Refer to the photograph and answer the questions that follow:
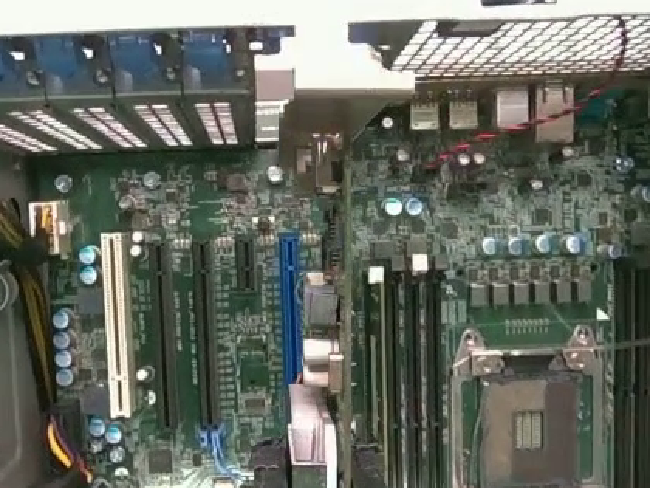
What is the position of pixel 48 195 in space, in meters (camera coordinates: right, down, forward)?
(-0.130, -0.023, 0.279)

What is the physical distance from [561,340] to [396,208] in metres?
0.105

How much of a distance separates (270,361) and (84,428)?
9.4 cm

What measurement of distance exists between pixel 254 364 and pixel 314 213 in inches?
3.07

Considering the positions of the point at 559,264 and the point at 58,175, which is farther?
the point at 559,264

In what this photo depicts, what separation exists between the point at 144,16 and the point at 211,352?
173 millimetres

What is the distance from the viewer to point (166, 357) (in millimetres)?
276

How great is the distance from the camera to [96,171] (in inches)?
11.07

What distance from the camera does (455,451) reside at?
29.8cm

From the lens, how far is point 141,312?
283 mm

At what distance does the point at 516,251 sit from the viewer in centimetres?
29.4

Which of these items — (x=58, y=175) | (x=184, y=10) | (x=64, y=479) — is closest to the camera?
(x=184, y=10)

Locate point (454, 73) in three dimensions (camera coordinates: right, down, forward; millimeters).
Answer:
(51, -68, 253)

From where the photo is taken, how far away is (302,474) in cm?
13.2

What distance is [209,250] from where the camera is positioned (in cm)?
28.1

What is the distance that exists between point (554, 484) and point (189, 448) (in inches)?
7.10

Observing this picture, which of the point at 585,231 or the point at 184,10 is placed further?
the point at 585,231

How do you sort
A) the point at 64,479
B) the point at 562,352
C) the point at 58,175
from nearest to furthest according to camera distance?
the point at 64,479 < the point at 58,175 < the point at 562,352

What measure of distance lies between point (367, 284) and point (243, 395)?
80 mm

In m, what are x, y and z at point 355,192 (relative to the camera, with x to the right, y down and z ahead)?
(0.014, -0.024, 0.294)

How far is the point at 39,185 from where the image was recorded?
0.278m

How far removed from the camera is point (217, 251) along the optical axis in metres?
0.287

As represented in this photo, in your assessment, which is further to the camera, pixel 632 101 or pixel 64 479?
pixel 632 101
